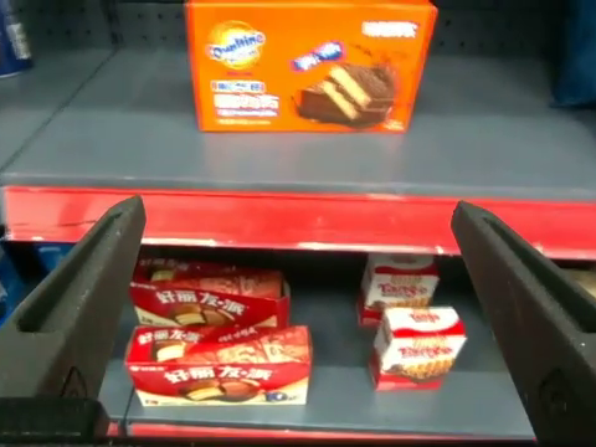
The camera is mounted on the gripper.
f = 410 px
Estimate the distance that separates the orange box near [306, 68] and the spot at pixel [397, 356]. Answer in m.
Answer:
0.390 meters
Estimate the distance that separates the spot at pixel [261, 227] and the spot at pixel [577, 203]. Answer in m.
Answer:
0.224 meters
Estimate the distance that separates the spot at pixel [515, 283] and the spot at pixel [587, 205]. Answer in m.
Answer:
0.258 meters
